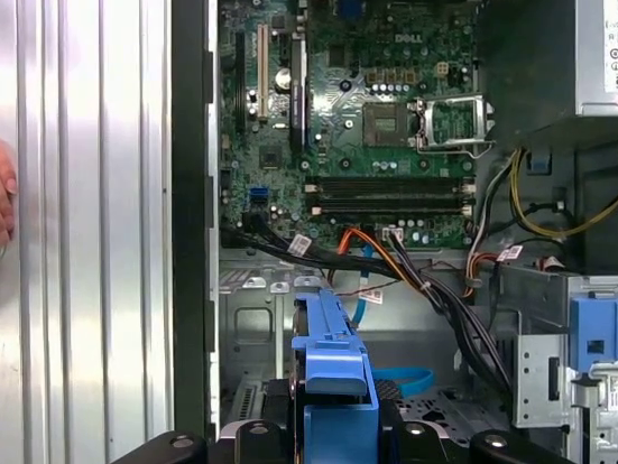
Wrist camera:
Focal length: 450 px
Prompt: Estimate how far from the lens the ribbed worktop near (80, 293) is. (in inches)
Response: 17 in

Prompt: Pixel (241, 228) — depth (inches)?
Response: 16 in

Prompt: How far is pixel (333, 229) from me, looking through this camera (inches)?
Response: 17 in

